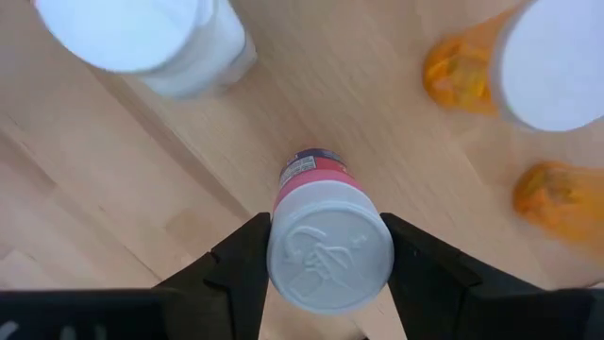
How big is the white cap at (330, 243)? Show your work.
Real span ≈ 4.0 cm
Opposite edges: (330, 181), (330, 314)
Apparent span = 314 - 181 = 133 px
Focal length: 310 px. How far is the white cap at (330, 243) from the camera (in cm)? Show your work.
Depth = focal length * real span / apparent span = 310 * 4.0 / 133 = 9.3 cm
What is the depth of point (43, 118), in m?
0.301
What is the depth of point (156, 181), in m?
0.323
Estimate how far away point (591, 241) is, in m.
0.134
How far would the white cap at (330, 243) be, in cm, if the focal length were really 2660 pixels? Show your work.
Depth = focal length * real span / apparent span = 2660 * 4.0 / 133 = 80.0 cm
